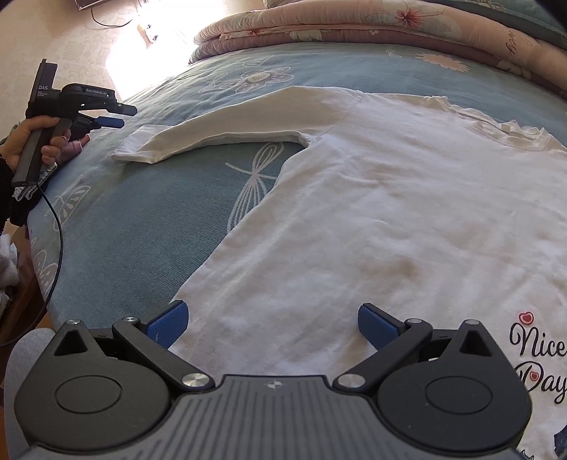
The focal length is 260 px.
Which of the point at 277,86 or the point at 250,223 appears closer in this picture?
the point at 250,223

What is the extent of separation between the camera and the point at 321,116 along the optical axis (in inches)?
11.68

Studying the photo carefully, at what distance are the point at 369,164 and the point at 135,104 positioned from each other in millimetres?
812

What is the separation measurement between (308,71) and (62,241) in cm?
55.4

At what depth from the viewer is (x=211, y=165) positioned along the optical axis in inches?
11.45

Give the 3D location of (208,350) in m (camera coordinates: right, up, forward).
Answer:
(-0.042, -0.069, 0.156)

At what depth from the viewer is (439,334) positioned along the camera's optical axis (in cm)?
7.9

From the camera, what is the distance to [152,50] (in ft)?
4.144

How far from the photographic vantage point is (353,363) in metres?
0.133

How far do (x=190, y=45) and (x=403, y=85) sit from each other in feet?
5.889

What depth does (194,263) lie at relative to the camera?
0.207m

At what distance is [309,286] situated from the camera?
0.559ft

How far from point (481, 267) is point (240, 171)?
0.784 ft

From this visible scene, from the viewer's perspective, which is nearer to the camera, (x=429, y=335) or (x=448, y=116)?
(x=429, y=335)

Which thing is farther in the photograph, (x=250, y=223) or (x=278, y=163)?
(x=278, y=163)

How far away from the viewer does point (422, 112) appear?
283mm

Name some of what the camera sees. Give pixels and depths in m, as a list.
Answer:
- white shirt (372,212): 0.196 m
- blue bedspread (149,226): 0.254 m

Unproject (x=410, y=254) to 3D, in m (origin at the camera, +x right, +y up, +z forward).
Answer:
(0.094, -0.008, 0.166)
